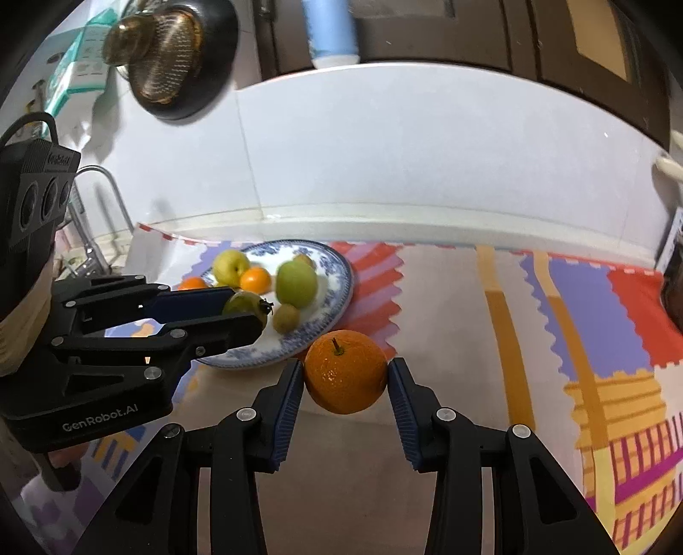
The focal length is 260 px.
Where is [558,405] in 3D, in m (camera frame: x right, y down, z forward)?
(0.177, 0.093, 0.149)

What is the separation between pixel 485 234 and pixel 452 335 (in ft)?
0.51

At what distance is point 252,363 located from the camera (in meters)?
0.21

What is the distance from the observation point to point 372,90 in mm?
228

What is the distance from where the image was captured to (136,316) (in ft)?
0.40

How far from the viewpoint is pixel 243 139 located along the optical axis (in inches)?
11.58

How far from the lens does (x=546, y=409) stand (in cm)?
15.1

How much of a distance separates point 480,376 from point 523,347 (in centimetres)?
5.9

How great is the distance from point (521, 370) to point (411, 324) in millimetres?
113

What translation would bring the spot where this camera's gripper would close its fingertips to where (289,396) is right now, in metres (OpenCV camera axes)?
(-0.021, 0.000, -0.041)

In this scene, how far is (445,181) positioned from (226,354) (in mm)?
305

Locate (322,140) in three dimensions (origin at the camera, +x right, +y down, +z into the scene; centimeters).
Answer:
(-2.8, -18.7, 28.1)

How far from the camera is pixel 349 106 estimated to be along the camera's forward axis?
24.6cm

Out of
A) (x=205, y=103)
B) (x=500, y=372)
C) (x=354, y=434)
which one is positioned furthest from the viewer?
(x=205, y=103)

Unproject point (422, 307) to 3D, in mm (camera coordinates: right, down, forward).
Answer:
(78, 14, 258)

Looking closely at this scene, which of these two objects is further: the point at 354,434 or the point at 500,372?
the point at 500,372

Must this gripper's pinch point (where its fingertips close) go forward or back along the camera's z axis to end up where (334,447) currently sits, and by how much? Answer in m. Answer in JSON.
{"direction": "forward", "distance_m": 0.031}

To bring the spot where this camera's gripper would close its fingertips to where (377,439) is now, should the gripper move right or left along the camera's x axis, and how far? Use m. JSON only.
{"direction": "right", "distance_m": 0.021}

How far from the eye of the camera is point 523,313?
0.764ft

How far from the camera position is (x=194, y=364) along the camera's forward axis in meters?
0.22

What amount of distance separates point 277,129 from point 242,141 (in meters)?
0.06

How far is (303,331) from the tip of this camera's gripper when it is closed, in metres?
0.11

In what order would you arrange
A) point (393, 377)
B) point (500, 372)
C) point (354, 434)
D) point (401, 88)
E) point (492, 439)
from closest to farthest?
point (492, 439) < point (393, 377) < point (354, 434) < point (500, 372) < point (401, 88)

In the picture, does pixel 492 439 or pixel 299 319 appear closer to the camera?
pixel 492 439

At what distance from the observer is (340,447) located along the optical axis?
0.16 meters

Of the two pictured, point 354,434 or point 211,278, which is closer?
point 354,434

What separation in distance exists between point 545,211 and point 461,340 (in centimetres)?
22.4
